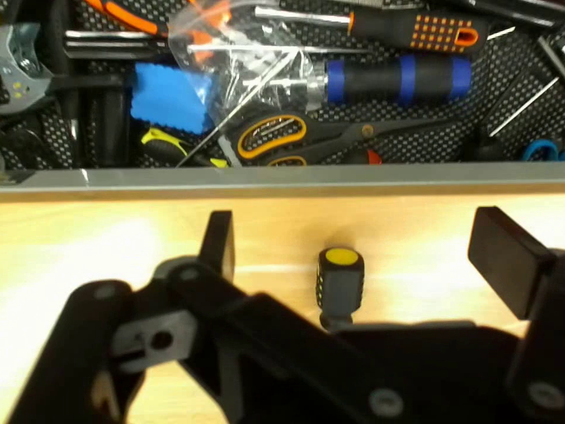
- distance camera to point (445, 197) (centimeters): 29.5
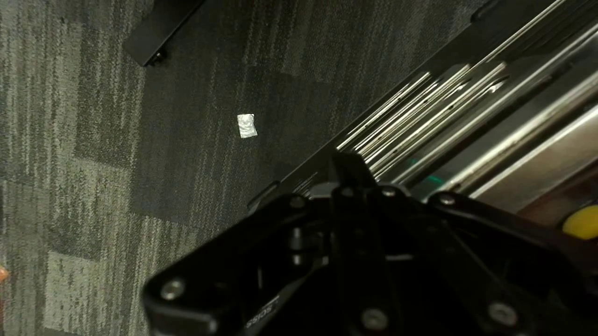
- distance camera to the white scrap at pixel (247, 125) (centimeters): 106.2
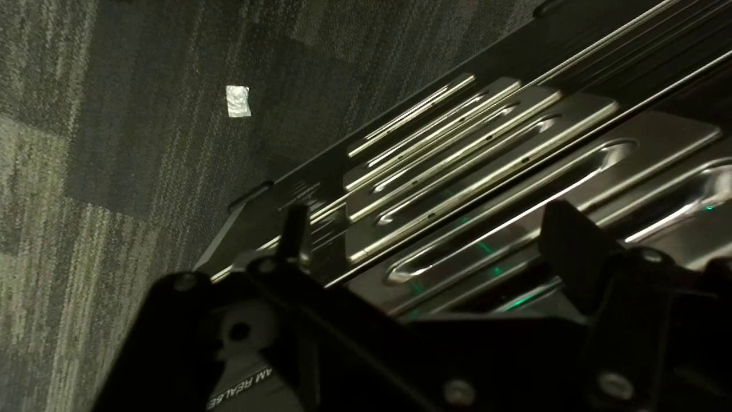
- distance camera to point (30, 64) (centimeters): 92.1
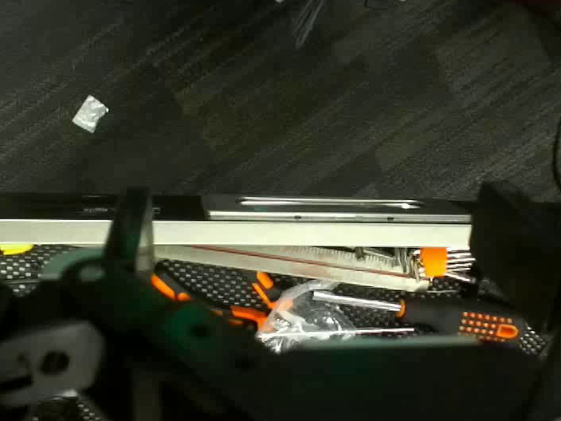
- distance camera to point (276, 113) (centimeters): 131.2
